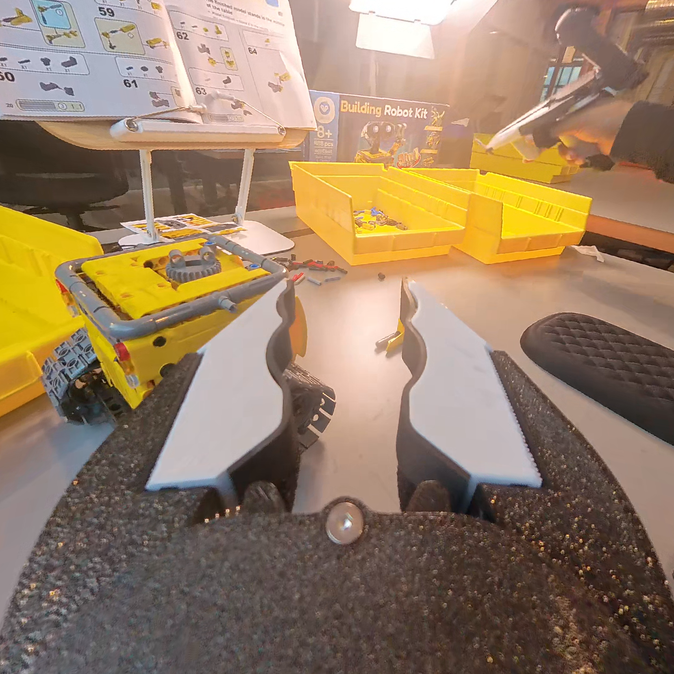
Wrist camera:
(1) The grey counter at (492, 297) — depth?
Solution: 16.9 in.
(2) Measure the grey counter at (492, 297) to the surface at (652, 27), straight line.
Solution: 299.5 in.
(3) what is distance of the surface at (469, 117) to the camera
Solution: 29.8 in.
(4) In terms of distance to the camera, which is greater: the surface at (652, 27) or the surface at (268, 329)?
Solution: The surface at (652, 27).
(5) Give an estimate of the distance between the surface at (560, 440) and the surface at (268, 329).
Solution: 3.2 in.
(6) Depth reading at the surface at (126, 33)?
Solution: 12.8 in.
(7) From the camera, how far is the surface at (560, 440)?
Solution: 2.7 in.
